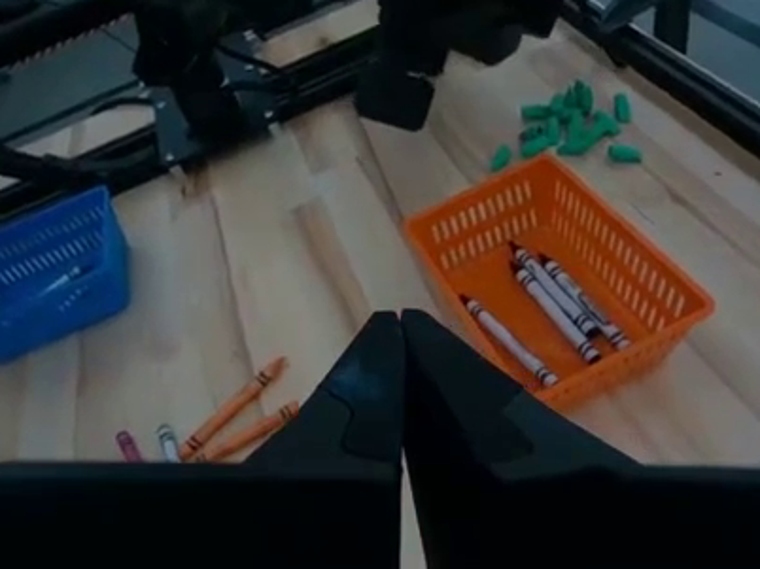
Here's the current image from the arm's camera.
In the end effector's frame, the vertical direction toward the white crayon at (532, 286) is down.
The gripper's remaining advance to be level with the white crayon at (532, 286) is 0.269 m.
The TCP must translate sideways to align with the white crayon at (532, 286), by 0.119 m to the right.
